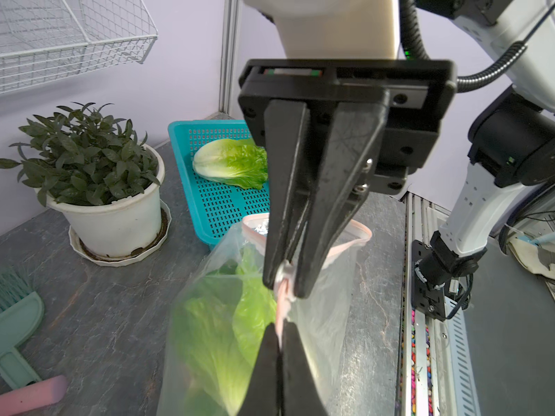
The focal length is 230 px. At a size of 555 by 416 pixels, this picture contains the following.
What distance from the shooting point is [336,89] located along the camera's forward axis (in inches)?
3.72

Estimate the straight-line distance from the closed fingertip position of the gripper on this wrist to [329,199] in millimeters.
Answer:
57

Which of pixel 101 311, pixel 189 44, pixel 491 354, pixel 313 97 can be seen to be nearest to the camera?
pixel 313 97

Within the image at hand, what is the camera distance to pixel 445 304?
20.73 inches

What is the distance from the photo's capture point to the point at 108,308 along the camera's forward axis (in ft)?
1.206

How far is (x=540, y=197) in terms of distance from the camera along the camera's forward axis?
63.6 cm

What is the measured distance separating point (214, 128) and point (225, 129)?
0.032 m

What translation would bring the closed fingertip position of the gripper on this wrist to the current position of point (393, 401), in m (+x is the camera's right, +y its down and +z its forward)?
(0.188, 0.244, 0.287)

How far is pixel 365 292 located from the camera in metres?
0.502

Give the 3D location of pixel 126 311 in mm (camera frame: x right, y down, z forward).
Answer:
(-241, 154, 371)

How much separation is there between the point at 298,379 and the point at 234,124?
0.624 metres

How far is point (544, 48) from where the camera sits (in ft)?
0.614

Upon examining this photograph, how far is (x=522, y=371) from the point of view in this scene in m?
0.471

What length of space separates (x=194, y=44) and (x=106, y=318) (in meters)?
0.650

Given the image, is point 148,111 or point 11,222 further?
point 148,111

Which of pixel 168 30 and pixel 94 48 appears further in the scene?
pixel 168 30

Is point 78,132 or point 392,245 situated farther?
point 392,245

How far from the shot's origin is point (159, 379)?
0.329 metres

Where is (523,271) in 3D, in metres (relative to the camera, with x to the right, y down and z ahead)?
(0.696, 0.168, 0.670)

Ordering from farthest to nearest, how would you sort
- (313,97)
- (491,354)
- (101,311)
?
(491,354), (101,311), (313,97)

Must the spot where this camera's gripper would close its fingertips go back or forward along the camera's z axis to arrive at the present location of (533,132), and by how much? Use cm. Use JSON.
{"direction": "forward", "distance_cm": 16.2}

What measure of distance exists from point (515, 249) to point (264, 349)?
93.3 cm

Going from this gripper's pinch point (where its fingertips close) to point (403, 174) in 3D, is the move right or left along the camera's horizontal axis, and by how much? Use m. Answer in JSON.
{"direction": "right", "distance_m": 0.065}

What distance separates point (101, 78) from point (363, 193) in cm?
58.1

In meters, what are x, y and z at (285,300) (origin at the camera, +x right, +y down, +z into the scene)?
(0.004, 0.036, 0.097)

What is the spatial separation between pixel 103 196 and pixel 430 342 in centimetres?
62.8

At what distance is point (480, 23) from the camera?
0.513 ft
